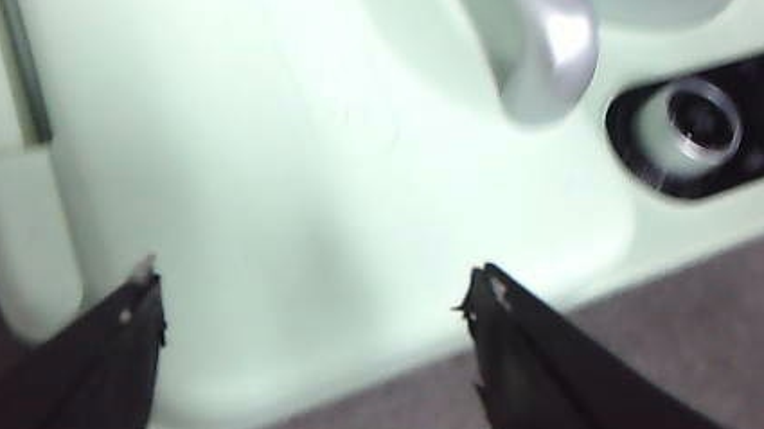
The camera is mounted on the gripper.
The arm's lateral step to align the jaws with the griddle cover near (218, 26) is 1.2 inches to the left.
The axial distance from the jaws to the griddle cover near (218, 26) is 5.1 inches.
